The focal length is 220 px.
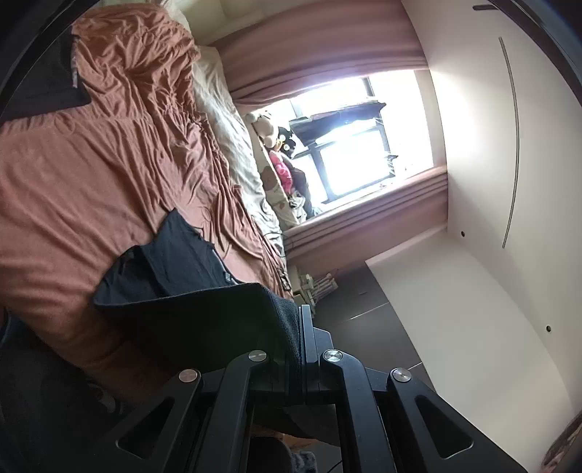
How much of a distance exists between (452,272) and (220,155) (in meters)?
2.365

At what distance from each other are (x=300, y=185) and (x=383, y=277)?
1.284 metres

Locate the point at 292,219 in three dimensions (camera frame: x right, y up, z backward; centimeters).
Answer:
(0.2, 31.3, -212.2)

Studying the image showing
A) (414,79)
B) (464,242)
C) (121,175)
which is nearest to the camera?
(121,175)

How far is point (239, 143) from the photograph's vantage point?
3.804 feet

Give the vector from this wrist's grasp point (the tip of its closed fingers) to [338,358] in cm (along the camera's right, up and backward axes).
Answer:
(1.7, -0.4, 5.6)

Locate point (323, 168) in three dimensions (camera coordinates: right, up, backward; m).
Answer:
(0.404, 1.085, -2.767)

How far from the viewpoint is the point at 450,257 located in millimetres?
2075

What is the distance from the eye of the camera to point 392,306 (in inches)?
76.98

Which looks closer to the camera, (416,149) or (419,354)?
(419,354)

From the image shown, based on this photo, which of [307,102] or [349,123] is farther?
[307,102]

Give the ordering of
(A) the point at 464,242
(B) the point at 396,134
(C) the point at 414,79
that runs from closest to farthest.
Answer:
(C) the point at 414,79
(A) the point at 464,242
(B) the point at 396,134

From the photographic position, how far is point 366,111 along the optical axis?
5.930ft

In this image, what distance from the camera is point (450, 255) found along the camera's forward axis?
2.088 metres

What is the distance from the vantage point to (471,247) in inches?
75.09

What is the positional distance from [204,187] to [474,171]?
6.948 feet

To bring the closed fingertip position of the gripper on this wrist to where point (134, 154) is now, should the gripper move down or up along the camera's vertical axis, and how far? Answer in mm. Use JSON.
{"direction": "up", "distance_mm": 259}

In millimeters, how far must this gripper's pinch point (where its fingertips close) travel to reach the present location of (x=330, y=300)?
2238

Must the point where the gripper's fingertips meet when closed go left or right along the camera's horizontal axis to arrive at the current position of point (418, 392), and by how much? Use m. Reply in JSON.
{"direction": "right", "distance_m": 0.041}

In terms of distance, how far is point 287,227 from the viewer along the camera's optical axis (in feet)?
6.992

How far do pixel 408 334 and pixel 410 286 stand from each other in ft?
1.759

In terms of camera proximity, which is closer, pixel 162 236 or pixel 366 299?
pixel 162 236

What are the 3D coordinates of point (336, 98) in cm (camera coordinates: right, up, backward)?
(52.7, 183.1, -219.7)

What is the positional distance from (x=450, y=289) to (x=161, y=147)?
96.56 inches

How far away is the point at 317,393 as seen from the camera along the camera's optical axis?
0.065 meters

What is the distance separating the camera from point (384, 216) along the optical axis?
2087 millimetres

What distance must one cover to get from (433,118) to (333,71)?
1129 mm
